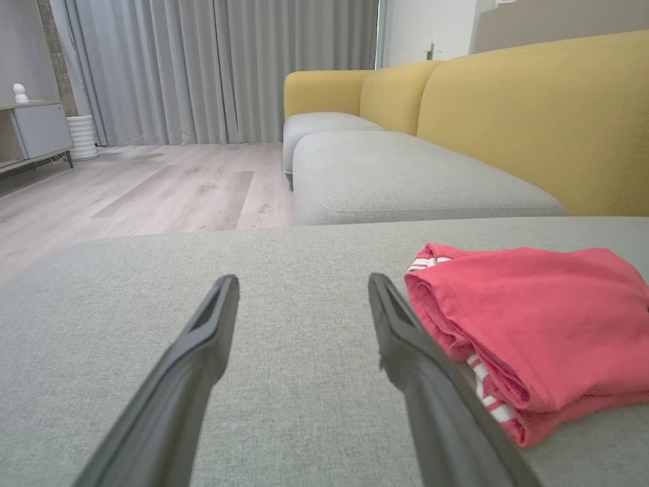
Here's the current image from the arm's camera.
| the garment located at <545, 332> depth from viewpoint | 22 cm. |
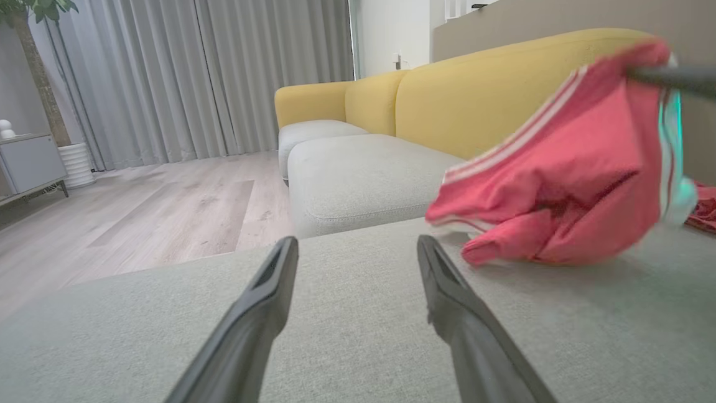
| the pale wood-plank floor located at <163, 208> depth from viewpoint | 183 cm. |
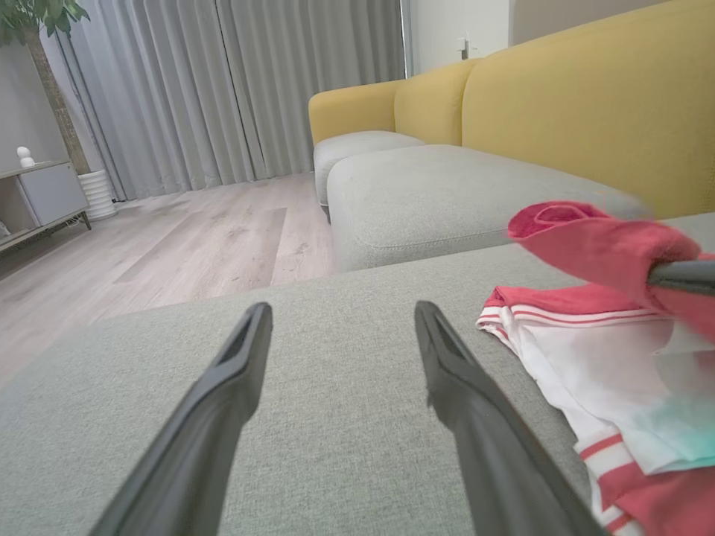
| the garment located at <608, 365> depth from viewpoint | 21 cm. |
